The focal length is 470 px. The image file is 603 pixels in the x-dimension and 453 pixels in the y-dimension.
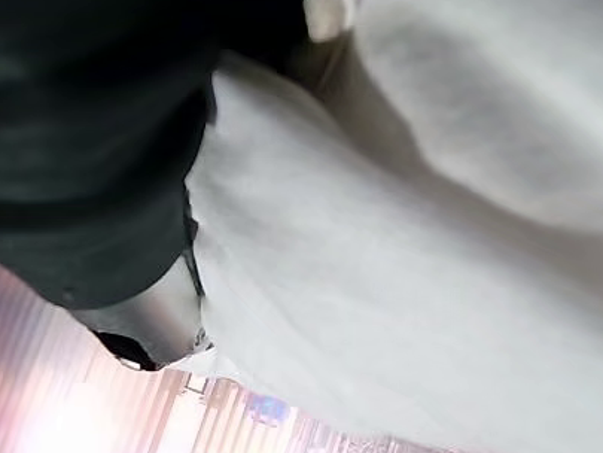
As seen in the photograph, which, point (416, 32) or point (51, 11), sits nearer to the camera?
point (51, 11)

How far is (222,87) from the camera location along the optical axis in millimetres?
77

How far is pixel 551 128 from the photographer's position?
2.77 inches

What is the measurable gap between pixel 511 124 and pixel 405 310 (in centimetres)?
3.1

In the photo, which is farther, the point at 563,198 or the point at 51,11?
the point at 563,198

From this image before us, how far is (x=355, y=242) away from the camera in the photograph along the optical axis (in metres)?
0.076

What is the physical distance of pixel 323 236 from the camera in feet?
0.256

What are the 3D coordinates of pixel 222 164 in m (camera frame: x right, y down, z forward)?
(-0.014, -0.011, 0.082)

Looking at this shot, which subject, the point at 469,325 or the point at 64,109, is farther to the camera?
the point at 469,325

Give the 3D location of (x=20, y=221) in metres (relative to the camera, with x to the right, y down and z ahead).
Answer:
(-0.039, -0.001, 0.062)

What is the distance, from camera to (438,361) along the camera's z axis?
80 mm

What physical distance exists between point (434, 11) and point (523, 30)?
0.012m

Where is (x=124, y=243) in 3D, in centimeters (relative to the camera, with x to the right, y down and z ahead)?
(-2.8, 0.3, 7.3)

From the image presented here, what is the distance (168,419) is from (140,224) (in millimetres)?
1458

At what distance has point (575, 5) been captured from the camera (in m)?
0.068

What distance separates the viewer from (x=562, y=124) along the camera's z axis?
0.070 meters

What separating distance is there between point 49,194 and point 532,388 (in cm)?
7.7

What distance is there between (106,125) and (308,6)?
3.5cm

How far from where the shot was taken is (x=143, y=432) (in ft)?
4.397

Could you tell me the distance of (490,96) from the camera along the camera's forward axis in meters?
0.072

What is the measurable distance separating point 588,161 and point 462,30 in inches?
0.97
